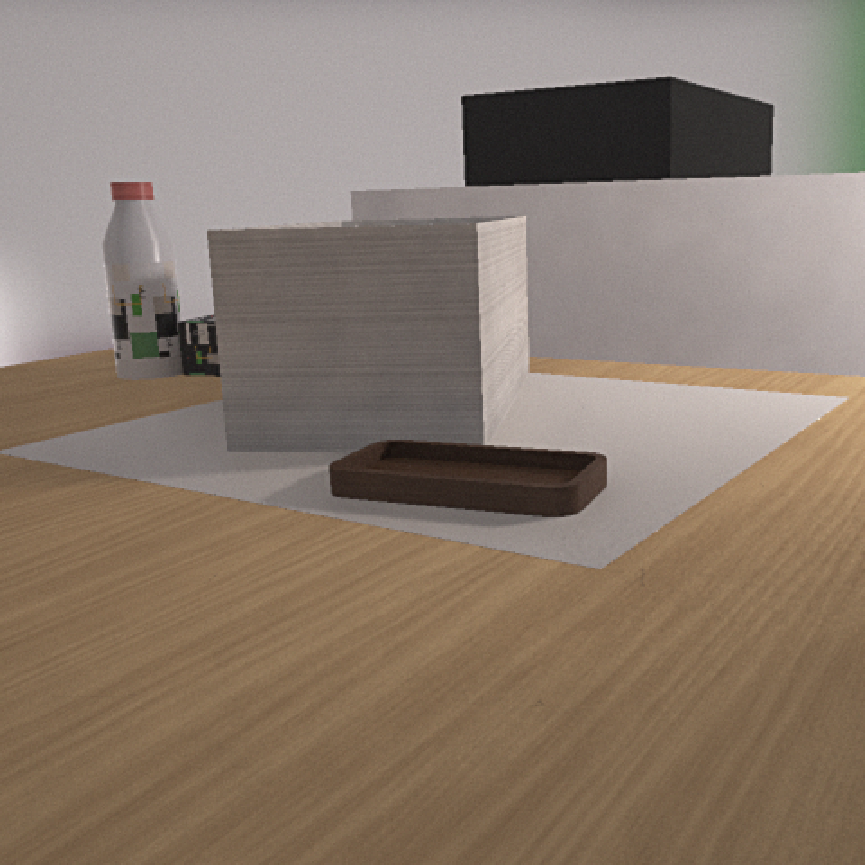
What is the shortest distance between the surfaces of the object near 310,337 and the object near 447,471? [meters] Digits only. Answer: 0.02
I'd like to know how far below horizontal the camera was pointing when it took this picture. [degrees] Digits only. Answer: 13
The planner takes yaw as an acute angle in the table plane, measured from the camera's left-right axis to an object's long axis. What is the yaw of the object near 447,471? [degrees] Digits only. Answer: 26
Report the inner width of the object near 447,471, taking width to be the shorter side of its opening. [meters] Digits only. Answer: 0.05
